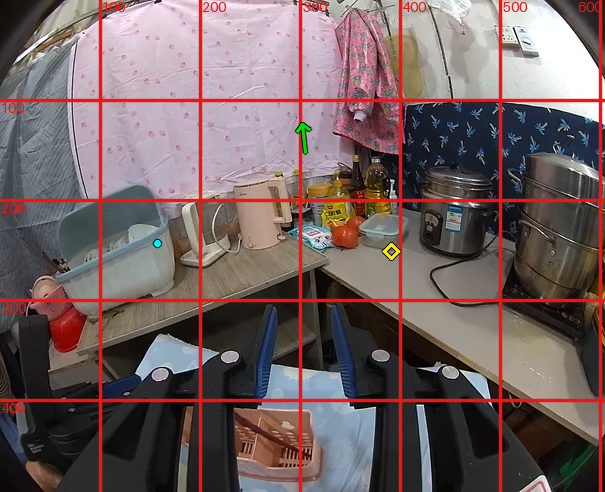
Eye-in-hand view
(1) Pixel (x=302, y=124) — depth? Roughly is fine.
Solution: 0.93 meters
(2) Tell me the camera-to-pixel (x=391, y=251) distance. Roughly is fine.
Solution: 0.74 meters
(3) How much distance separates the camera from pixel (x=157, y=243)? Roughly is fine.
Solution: 0.54 meters
